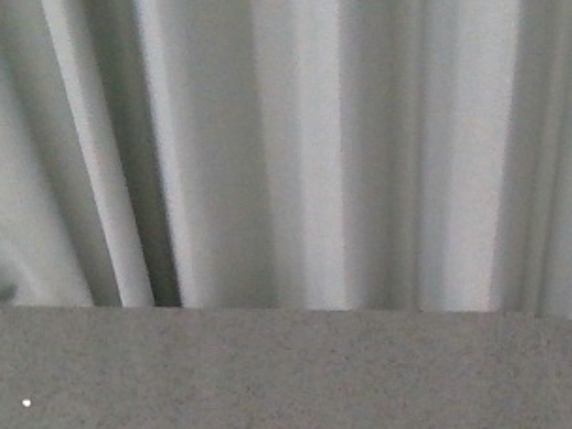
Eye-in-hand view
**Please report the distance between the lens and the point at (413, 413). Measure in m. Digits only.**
0.55

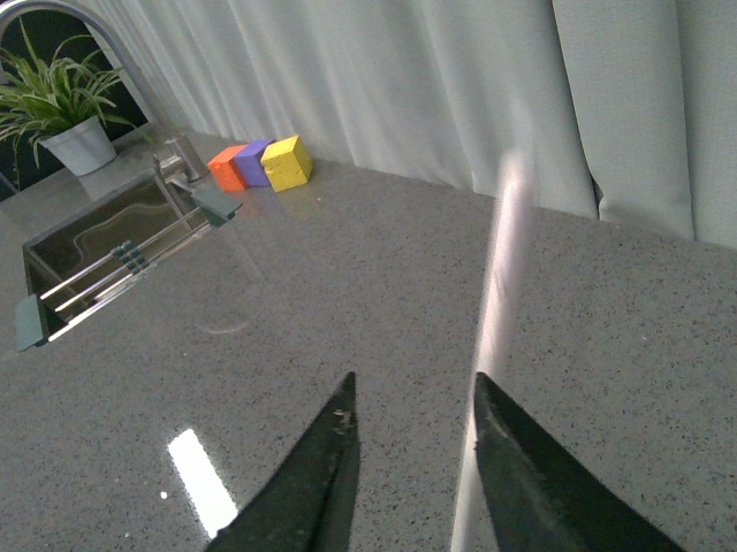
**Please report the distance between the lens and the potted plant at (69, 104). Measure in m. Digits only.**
1.16

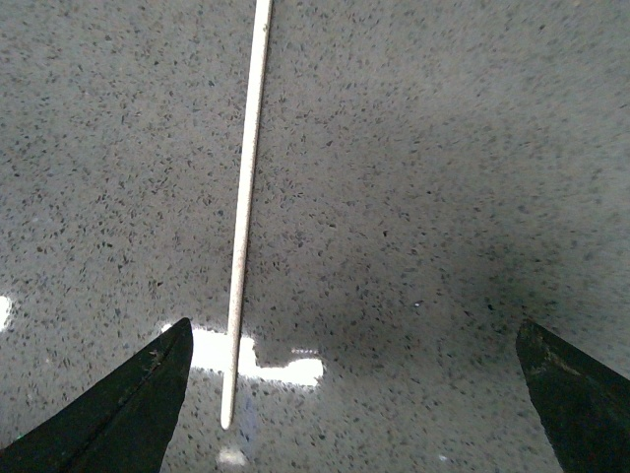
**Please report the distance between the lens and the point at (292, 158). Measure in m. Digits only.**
0.20

